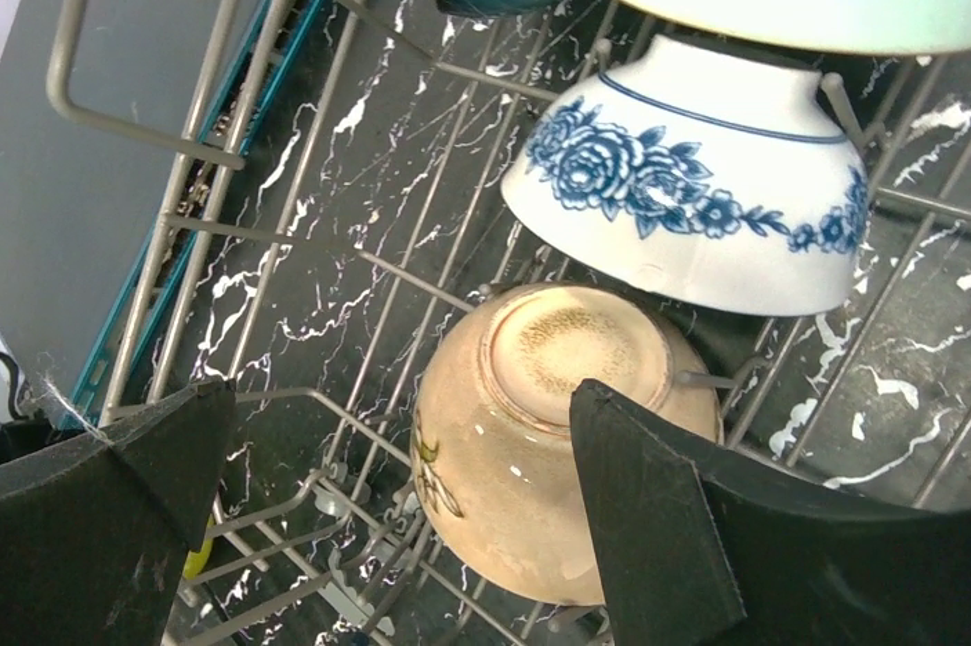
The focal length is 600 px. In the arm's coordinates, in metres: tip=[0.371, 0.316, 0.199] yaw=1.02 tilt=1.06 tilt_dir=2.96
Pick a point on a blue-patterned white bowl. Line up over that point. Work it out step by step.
Blue-patterned white bowl: at (683, 180)
Going straight down, the gripper lands at: (477, 386)
Error right in the image: about 0.062 m
Error up in the image: about 0.053 m
Image right, in the arm's axes = (cos(yaw), sin(yaw)) = (cos(1.02), sin(1.02)) = (0.523, 0.852)
Image up, in the arm's axes = (-sin(yaw), cos(yaw)) = (-0.852, 0.523)
Move = error right * image right + error up * image up = 0.062 * (0.523, 0.852) + 0.053 * (-0.852, 0.523) = (-0.013, 0.081) m
Goal = tip + move = (0.371, 0.316) + (-0.013, 0.081) = (0.358, 0.397) m
Length of the move = sqrt((-0.013)^2 + 0.081^2) = 0.082 m
Already lined up (within 0.02 m)? 0.082 >= 0.02, so no
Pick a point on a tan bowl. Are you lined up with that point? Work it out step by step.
Tan bowl: at (547, 336)
Going straight down, the gripper lands at: (477, 386)
Error right in the image: about 0.016 m
Error up in the image: about 0.016 m
Image right, in the arm's axes = (cos(yaw), sin(yaw)) = (cos(1.02), sin(1.02)) = (0.523, 0.852)
Image up, in the arm's axes = (-sin(yaw), cos(yaw)) = (-0.852, 0.523)
Move = error right * image right + error up * image up = 0.016 * (0.523, 0.852) + 0.016 * (-0.852, 0.523) = (-0.005, 0.022) m
Goal = tip + move = (0.371, 0.316) + (-0.005, 0.022) = (0.366, 0.338) m
Length of the move = sqrt((-0.005)^2 + 0.022^2) = 0.023 m
Lined up (within 0.02 m)? 0.023 >= 0.02, so no
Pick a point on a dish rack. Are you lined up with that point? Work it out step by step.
Dish rack: at (401, 555)
Going straight down, the gripper lands at: (477, 386)
Error right in the image: about -0.125 m
Error up in the image: about -0.108 m
Image right, in the arm's axes = (cos(yaw), sin(yaw)) = (cos(1.02), sin(1.02)) = (0.523, 0.852)
Image up, in the arm's axes = (-sin(yaw), cos(yaw)) = (-0.852, 0.523)
Move = error right * image right + error up * image up = -0.125 * (0.523, 0.852) + (-0.108) * (-0.852, 0.523) = (0.027, -0.163) m
Goal = tip + move = (0.371, 0.316) + (0.027, -0.163) = (0.398, 0.153) m
Length of the move = sqrt(0.027^2 + (-0.163)^2) = 0.165 m
Lined up (within 0.02 m)? 0.165 >= 0.02, so no
